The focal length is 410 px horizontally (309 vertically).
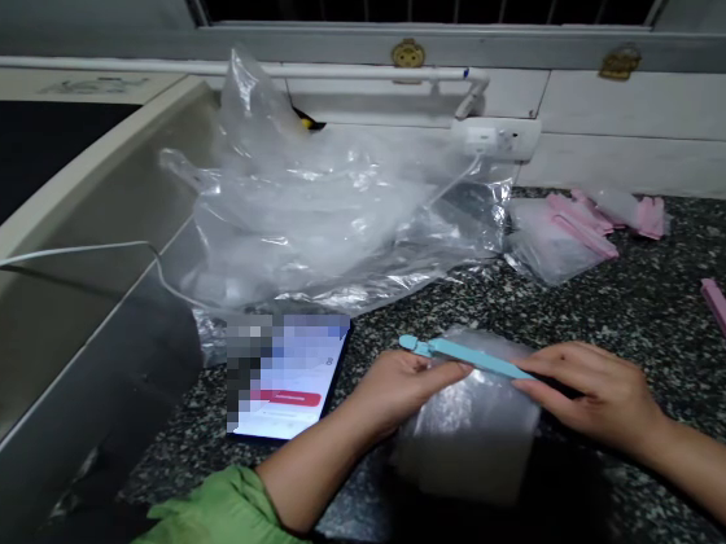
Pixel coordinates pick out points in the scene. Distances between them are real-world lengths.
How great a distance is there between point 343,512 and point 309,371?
0.143m

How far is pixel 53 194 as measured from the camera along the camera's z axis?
0.311 m

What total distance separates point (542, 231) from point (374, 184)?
0.229 meters

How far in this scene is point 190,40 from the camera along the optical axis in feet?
1.841

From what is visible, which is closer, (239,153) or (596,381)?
(596,381)

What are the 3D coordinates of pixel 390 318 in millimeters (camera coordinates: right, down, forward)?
(30, 66, 430)

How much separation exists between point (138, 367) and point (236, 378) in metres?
0.094

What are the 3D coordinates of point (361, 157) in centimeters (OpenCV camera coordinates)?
(0.0, -22.2, 61.3)

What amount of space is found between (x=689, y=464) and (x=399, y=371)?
0.207 meters

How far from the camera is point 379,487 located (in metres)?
0.297

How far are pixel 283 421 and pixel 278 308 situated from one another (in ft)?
0.522

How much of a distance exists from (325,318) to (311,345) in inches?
1.55

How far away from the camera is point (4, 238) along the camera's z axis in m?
0.283

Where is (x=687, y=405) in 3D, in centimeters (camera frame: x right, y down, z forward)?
(28.3, 15.4, 32.8)

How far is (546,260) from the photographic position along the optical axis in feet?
1.566

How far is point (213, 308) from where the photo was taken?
459mm

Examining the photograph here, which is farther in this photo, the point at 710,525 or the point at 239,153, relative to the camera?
the point at 239,153

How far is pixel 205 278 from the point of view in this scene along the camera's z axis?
1.574 ft

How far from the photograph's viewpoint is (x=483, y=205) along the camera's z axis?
1.582 ft

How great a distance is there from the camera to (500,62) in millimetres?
486
